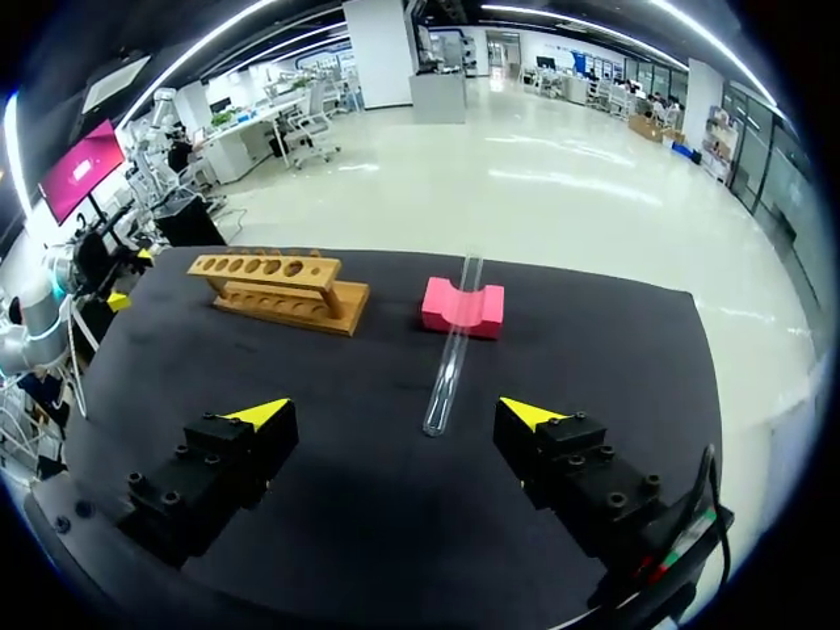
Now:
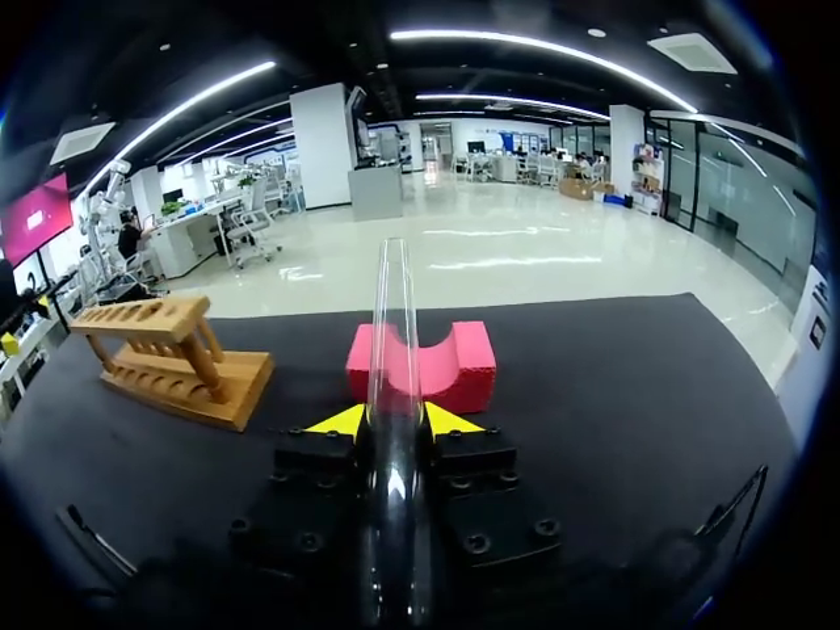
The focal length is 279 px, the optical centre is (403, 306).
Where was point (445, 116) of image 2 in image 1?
[513, 26]
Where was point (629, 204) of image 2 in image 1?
[697, 160]
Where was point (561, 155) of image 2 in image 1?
[634, 89]
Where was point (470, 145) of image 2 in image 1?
[539, 59]
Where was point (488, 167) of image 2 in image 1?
[558, 84]
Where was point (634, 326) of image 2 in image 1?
[621, 305]
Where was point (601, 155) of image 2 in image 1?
[676, 102]
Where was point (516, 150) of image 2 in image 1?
[588, 72]
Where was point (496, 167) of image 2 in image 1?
[566, 86]
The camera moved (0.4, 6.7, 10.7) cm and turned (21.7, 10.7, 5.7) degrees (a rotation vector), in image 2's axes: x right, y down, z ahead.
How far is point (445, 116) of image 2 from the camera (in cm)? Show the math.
Match in image 1: (513, 26)
Lens distortion: too large to triangulate
Depth ≈ 484.2 cm
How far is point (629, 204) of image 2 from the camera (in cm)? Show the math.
Match in image 1: (697, 160)
Lens distortion: too large to triangulate
Depth ≈ 381.5 cm
